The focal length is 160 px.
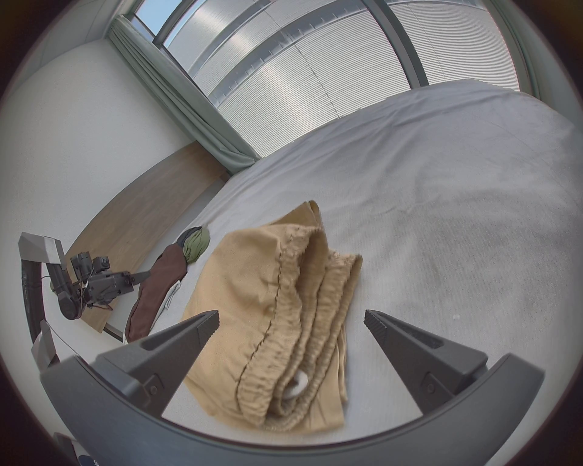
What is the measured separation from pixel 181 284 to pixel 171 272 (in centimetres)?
8.0

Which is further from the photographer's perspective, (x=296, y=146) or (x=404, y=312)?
(x=296, y=146)

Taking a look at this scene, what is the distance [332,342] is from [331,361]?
15 mm

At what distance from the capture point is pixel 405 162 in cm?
19.5

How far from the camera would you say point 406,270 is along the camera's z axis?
0.11 m

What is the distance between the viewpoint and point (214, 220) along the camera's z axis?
589 millimetres

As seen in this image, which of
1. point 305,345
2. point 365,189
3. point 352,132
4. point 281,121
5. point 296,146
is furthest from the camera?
point 281,121

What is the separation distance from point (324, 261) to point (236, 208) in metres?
0.46

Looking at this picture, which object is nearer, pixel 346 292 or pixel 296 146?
pixel 346 292

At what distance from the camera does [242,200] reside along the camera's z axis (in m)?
0.54

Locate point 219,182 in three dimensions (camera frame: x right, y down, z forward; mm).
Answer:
(-608, -437, 1230)

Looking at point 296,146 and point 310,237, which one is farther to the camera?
point 296,146

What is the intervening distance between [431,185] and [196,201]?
1.25 m

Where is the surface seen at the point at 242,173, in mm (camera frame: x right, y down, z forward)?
(-355, -447, 1096)

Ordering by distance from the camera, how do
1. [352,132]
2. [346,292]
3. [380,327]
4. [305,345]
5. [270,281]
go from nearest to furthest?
[380,327], [305,345], [346,292], [270,281], [352,132]

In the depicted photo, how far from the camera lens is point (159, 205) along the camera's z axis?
2.692 ft

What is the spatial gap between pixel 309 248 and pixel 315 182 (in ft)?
0.73

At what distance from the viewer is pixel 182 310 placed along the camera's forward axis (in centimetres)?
27.7

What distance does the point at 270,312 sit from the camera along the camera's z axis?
0.12 meters

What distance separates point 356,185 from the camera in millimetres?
226

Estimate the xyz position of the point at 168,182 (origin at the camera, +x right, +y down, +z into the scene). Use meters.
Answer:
(-0.845, -0.357, 0.890)

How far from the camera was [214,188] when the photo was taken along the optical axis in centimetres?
118.4

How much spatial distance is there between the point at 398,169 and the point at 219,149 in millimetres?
1304
